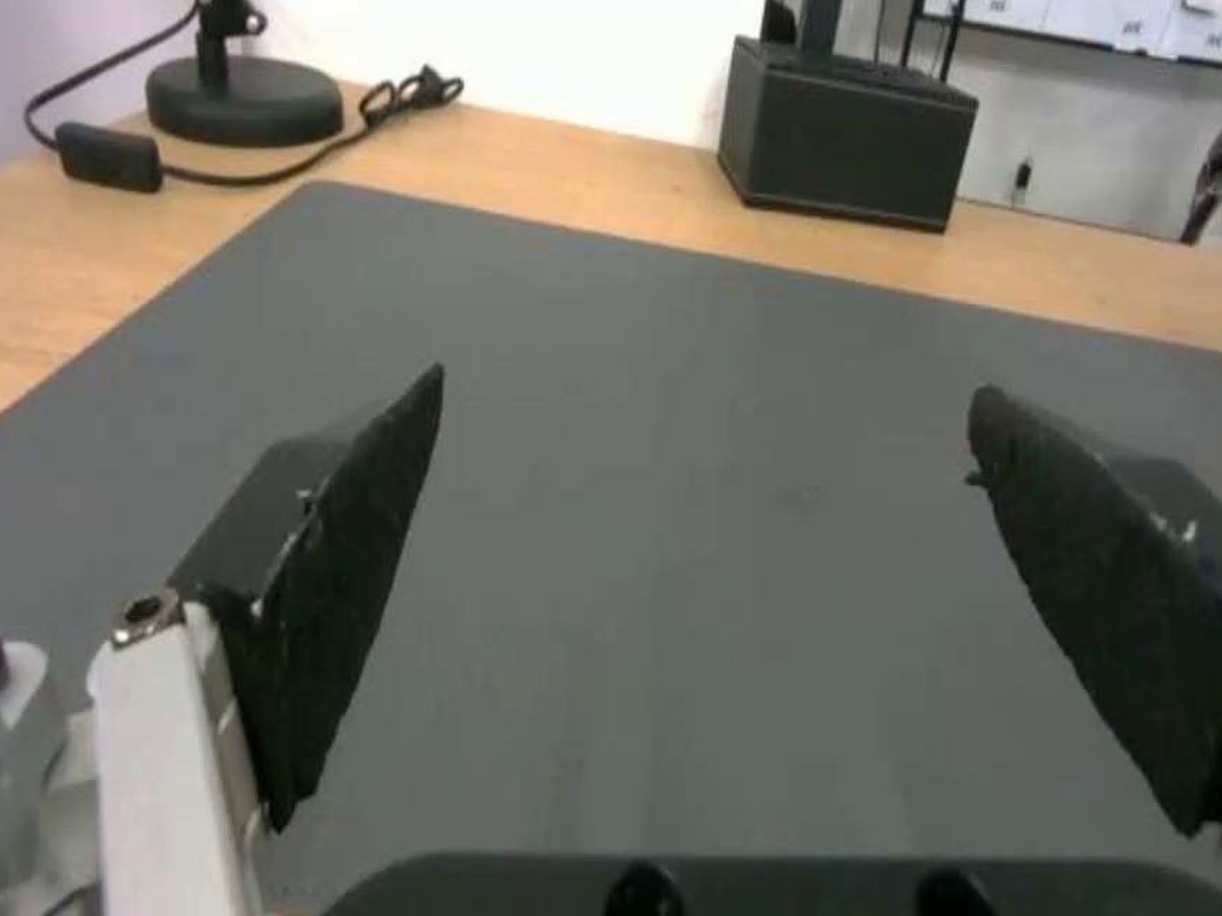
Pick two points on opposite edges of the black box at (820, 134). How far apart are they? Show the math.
True span ≈ 22.0 cm
Endpoints: (724, 116), (962, 161)
Span in the image = √((962 − 724)² + (161 − 116)²) = 242 px
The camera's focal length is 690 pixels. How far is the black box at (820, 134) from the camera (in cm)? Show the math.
Depth = focal length × true span ÷ span in the image = 690 × 22.0 ÷ 242 = 62.7 cm
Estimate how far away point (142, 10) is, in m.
0.694
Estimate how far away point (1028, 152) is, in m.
2.957
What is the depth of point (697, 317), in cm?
42.7
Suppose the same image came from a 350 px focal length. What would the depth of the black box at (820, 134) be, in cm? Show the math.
Depth = focal length × true span ÷ span in the image = 350 × 22.0 ÷ 242 = 31.8 cm
